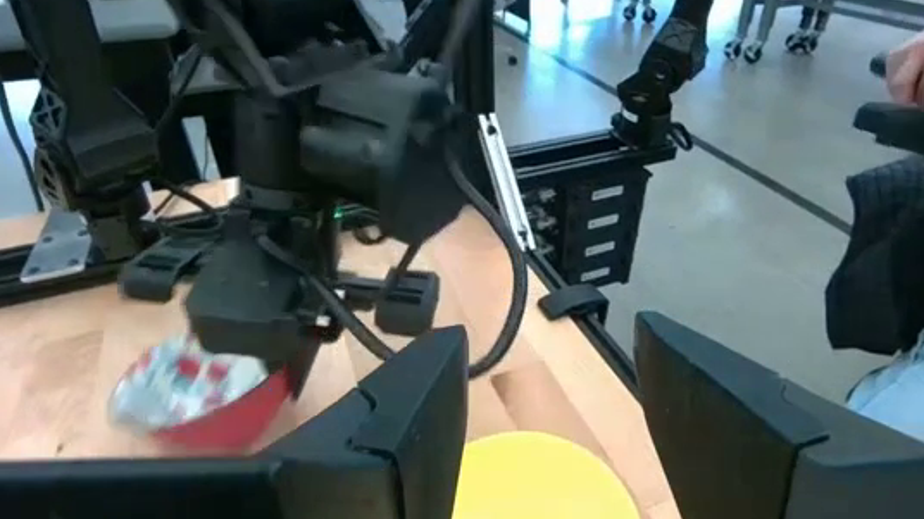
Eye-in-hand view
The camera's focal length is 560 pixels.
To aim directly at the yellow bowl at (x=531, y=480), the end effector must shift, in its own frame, down.
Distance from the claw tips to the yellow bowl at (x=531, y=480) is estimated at 257 mm.
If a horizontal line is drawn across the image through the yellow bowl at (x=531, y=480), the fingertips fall above it.
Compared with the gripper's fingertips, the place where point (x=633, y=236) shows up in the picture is higher.
